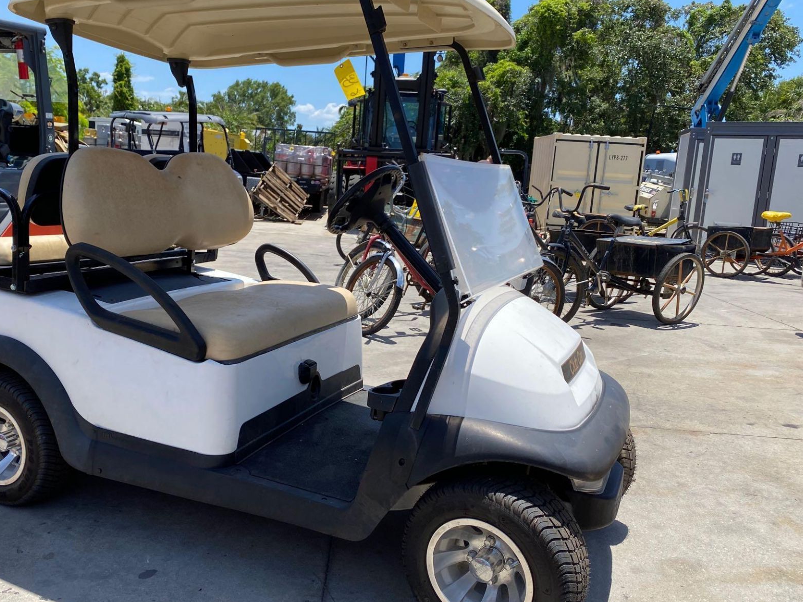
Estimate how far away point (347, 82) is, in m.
3.748
